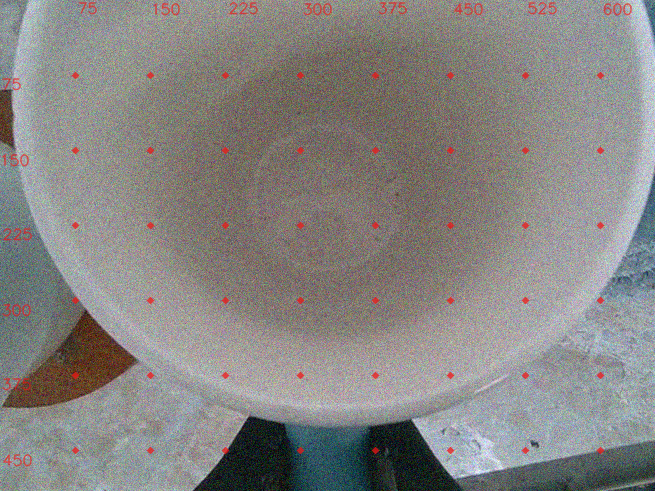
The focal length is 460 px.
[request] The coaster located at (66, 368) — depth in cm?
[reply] ~15.4 cm.
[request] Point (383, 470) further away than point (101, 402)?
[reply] No.
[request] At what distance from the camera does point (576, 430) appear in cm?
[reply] ~17.1 cm.
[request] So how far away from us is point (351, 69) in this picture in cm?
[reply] ~11.6 cm.
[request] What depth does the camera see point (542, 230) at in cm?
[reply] ~7.3 cm.
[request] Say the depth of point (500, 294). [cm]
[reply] ~7.2 cm.
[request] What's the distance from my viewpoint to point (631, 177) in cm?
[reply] ~6.0 cm.
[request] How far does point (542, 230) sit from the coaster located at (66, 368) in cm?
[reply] ~15.4 cm.
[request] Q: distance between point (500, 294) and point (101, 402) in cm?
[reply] ~15.2 cm.
